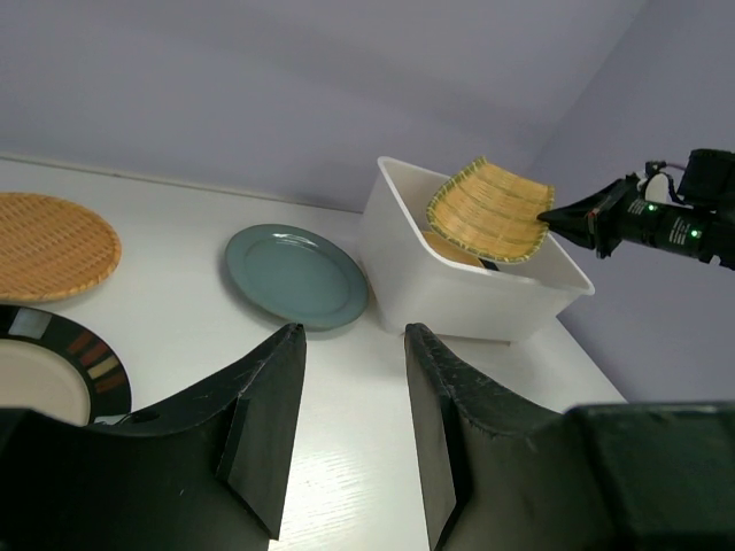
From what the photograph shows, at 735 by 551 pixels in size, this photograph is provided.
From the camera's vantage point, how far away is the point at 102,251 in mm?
529

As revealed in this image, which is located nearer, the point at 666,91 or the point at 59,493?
the point at 59,493

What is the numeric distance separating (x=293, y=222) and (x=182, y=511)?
2.459 ft

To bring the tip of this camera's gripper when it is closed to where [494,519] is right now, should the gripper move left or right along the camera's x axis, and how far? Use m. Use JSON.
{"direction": "right", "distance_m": 0.021}

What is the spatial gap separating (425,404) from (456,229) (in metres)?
0.56

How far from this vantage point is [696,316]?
0.76m

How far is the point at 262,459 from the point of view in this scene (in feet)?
0.30

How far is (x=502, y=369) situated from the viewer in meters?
0.73

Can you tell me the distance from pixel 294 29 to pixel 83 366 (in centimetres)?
52.8

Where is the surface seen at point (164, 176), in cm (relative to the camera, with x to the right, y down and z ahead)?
(-33.5, -17.2, 72.7)

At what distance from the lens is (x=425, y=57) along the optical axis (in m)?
0.76

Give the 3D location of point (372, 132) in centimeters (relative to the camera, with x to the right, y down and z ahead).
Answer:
(0.4, -27.6, 82.8)

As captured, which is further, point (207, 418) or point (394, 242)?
point (394, 242)

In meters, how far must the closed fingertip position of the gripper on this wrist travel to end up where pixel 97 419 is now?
0.35

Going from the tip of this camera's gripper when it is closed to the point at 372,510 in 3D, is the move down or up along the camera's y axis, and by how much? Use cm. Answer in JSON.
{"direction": "down", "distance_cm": 21.7}

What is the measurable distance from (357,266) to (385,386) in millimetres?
221

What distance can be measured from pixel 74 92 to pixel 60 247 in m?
0.23

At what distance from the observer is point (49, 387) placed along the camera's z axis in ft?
1.30

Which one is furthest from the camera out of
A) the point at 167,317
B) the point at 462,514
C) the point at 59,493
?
the point at 167,317

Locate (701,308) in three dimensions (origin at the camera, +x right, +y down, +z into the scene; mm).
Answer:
(563, 45, 757)

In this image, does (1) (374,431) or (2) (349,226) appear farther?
(2) (349,226)

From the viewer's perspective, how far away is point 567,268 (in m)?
0.76

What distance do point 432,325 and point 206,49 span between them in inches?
19.90

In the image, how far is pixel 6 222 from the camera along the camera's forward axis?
50.5 centimetres

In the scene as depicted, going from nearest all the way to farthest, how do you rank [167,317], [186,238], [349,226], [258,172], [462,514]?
[462,514] → [167,317] → [186,238] → [258,172] → [349,226]

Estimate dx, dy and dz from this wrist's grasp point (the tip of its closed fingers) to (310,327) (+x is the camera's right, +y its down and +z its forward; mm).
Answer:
(-75, 46, 458)

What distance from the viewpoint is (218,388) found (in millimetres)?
89
